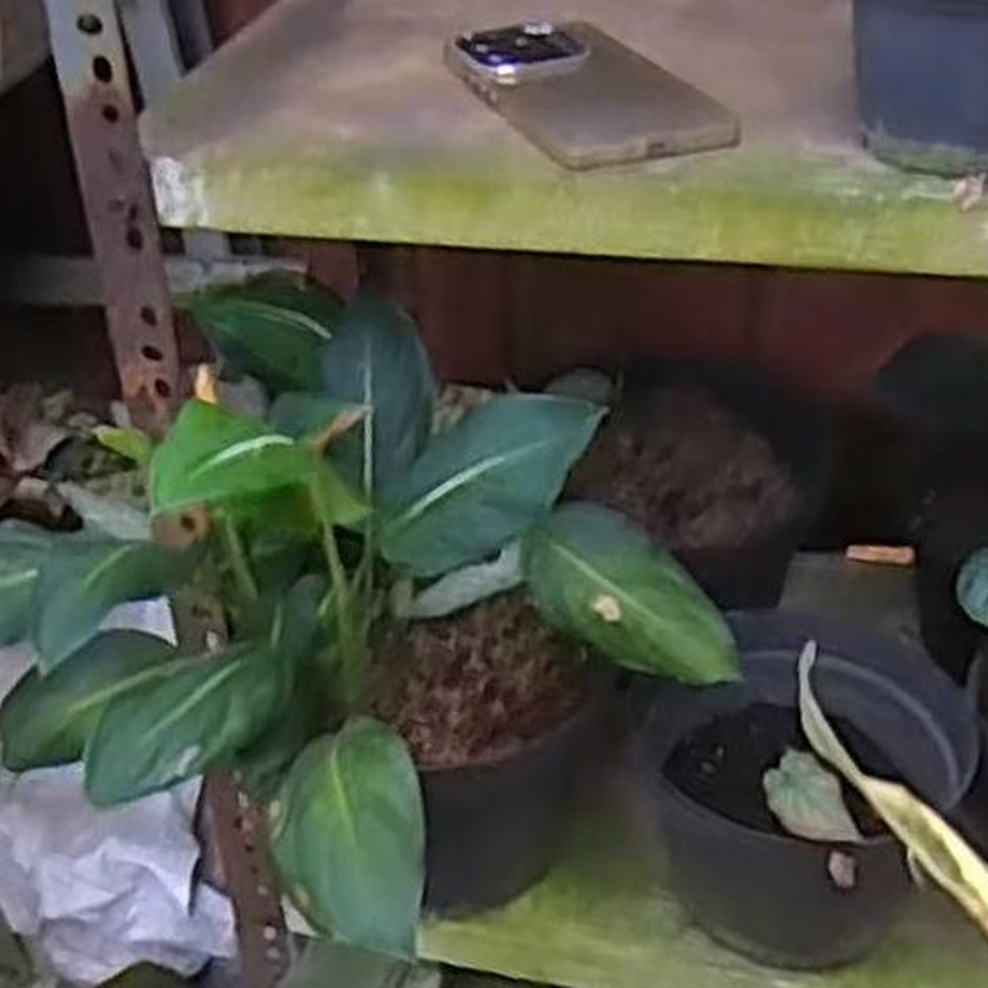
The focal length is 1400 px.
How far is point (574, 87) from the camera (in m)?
0.617
